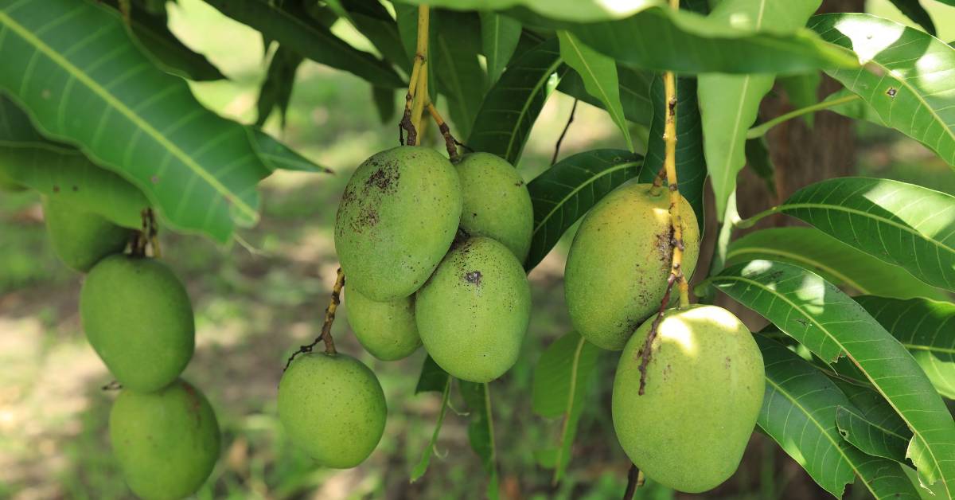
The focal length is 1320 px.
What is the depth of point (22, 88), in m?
0.64
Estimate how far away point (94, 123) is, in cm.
64.0
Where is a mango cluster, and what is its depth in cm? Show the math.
Location: (416, 290)
Endpoints: (316, 458), (493, 158)
Apparent span = √((493 − 316)² + (458 − 158)²) = 348 px
Physical span ≈ 19.9 cm
Depth = focal length × physical span / apparent span = 1320 × 19.9 / 348 = 75.5 cm
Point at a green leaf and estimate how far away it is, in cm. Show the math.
Location: (830, 261)
Endpoints: (732, 242), (945, 294)
Apparent span = √((945 − 732)² + (294 − 242)²) = 219 px
Physical span ≈ 14.6 cm
Depth = focal length × physical span / apparent span = 1320 × 14.6 / 219 = 88.0 cm
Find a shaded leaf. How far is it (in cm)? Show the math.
Location: (573, 193)
Endpoints: (524, 264), (621, 149)
Apparent span = √((621 − 524)² + (264 − 149)²) = 150 px
Physical span ≈ 9.7 cm
Depth = focal length × physical span / apparent span = 1320 × 9.7 / 150 = 85.4 cm
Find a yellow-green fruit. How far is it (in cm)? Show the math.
Location: (688, 398)
Endpoints: (669, 486), (710, 306)
Apparent span = √((710 − 669)² + (486 − 306)²) = 185 px
Physical span ≈ 9.7 cm
Depth = focal length × physical span / apparent span = 1320 × 9.7 / 185 = 69.2 cm
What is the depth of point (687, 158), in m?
0.82
